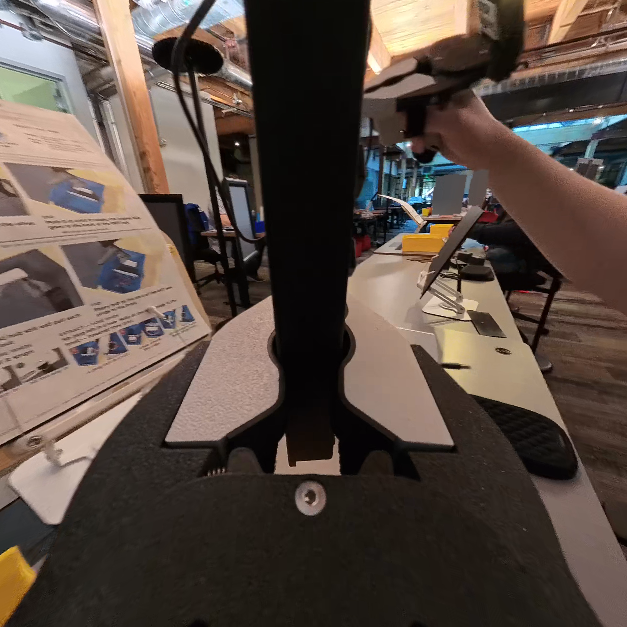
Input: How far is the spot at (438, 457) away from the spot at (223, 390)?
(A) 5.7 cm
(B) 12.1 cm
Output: A
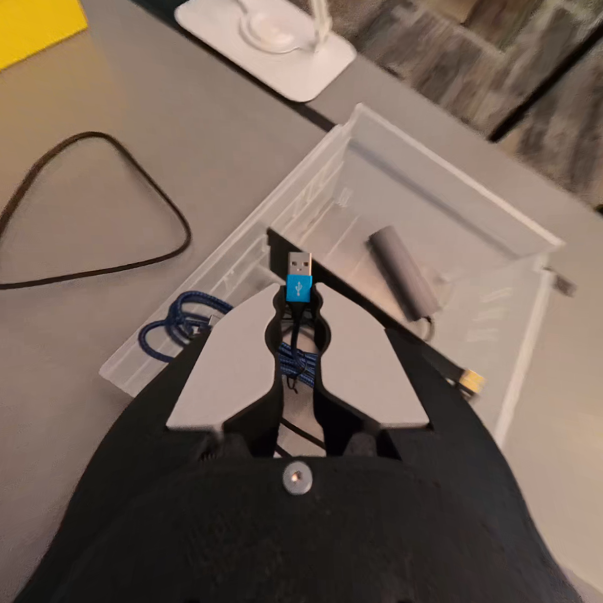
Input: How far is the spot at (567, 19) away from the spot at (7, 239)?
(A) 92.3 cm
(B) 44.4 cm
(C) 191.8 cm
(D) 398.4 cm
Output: D
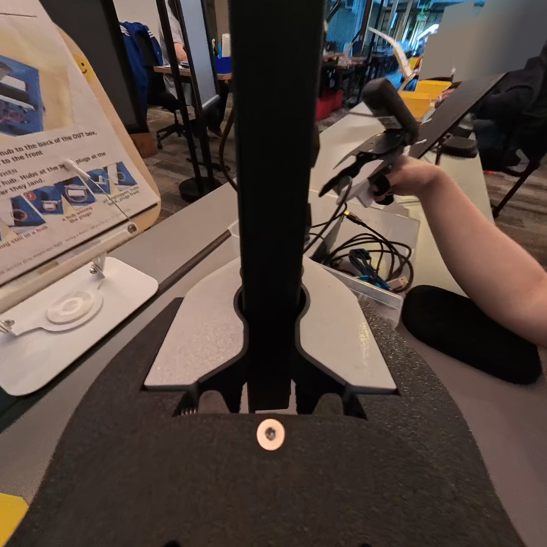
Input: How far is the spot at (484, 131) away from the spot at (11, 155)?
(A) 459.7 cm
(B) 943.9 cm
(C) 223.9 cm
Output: C
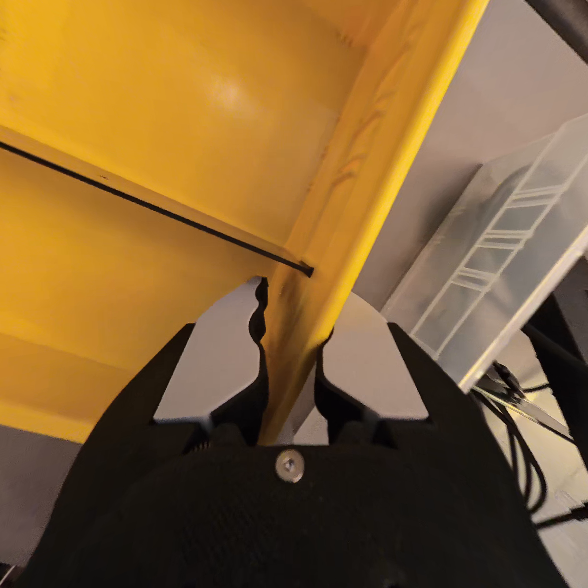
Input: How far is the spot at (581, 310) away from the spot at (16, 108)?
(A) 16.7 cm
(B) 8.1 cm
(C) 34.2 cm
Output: C
